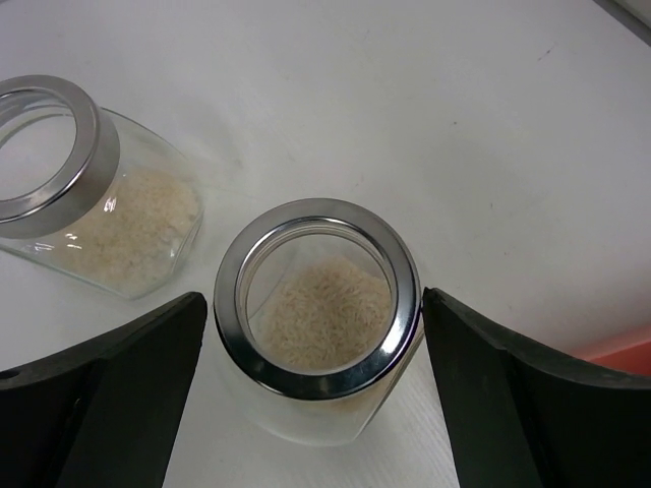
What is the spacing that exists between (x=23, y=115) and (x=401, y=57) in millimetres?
234

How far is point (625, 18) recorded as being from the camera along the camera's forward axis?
11.75 inches

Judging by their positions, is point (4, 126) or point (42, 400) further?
point (4, 126)

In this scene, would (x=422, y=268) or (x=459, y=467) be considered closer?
(x=459, y=467)

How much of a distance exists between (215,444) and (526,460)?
0.579 ft

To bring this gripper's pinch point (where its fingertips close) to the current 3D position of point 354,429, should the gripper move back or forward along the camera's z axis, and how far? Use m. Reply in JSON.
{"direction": "forward", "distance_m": 0.058}

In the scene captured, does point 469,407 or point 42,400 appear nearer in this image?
point 42,400

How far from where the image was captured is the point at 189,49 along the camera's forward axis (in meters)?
0.300

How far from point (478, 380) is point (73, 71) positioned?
1.126ft

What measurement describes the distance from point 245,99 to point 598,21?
0.268m

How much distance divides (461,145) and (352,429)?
0.186 meters

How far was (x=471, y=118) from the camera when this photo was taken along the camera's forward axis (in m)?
0.271

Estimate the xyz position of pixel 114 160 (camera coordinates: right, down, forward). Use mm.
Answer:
(-84, -34, 158)

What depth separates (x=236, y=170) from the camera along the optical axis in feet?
0.862

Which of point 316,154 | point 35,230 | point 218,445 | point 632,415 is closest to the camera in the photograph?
point 632,415

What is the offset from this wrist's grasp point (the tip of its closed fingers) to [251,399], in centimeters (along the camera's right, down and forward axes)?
(-3.5, 6.2, 6.5)

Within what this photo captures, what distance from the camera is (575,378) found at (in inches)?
2.65

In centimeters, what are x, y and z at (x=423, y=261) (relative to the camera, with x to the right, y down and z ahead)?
(5.7, 0.9, 23.7)

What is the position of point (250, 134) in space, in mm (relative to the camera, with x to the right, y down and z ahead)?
(-52, -76, 272)

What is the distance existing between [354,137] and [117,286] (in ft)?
0.565

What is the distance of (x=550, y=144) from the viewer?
262 millimetres

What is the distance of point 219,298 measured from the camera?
0.131 m

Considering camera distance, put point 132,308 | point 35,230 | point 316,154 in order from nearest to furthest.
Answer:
point 35,230
point 132,308
point 316,154

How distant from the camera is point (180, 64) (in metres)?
0.295

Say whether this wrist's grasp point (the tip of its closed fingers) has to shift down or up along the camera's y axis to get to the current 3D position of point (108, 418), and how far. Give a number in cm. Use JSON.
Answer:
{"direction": "down", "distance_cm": 1.7}

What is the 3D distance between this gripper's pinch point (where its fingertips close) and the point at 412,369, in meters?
0.097

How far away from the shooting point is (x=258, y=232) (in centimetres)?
14.0
